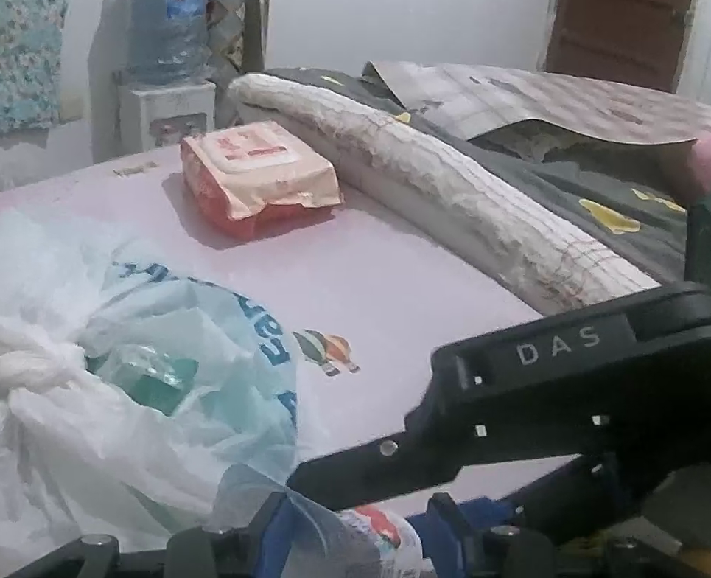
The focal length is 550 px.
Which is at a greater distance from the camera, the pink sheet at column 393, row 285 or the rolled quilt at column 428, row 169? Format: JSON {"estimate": "rolled quilt"}
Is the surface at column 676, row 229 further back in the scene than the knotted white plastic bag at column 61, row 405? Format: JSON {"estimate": true}
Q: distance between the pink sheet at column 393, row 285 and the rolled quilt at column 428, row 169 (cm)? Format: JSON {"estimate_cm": 12.1}
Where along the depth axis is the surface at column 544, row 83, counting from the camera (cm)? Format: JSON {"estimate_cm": 78.9}
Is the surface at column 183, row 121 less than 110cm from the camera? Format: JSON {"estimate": false}
